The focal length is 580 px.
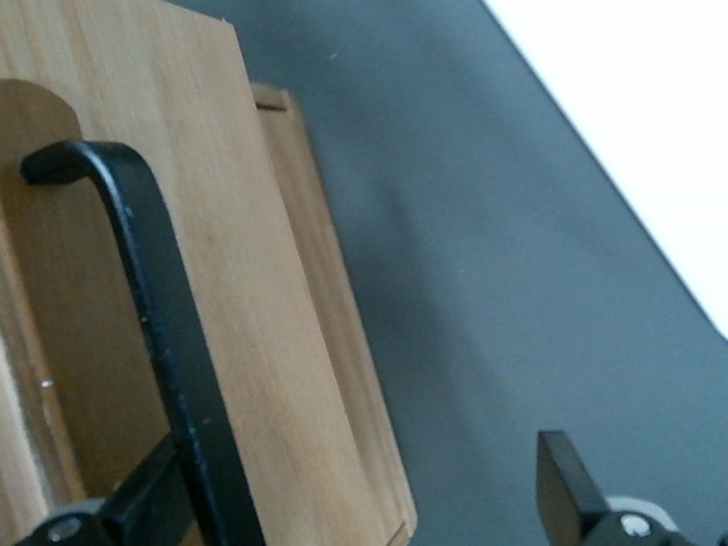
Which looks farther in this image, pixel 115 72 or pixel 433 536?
pixel 433 536

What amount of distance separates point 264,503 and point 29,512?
7.4 centimetres

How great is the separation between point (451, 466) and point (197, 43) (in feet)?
1.086

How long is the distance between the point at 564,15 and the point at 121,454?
31.9 cm

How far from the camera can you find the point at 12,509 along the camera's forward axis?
0.136 metres

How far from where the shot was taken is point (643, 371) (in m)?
0.346

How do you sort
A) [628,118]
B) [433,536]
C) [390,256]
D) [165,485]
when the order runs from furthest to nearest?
[433,536], [390,256], [628,118], [165,485]

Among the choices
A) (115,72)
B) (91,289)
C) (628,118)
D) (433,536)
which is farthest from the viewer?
(433,536)

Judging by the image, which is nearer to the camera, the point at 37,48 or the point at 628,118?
the point at 37,48

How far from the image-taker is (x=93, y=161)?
0.437 feet

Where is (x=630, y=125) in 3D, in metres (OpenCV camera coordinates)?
(0.155, -0.086, 0.321)

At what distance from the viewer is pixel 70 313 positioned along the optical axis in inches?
5.99

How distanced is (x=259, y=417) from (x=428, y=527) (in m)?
0.291

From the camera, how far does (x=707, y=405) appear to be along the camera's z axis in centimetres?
33.2

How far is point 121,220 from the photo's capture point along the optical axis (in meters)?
0.129

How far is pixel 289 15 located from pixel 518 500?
0.383 metres

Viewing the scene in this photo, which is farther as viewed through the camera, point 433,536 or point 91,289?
point 433,536

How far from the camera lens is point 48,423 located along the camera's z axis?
142 millimetres

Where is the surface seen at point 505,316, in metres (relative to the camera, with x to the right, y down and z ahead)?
(0.095, 0.029, 0.381)

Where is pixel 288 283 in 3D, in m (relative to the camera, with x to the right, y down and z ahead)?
(-0.030, 0.004, 0.231)

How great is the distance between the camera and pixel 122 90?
0.185m

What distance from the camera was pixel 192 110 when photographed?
20.9 cm

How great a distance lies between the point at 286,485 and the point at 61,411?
0.277 ft
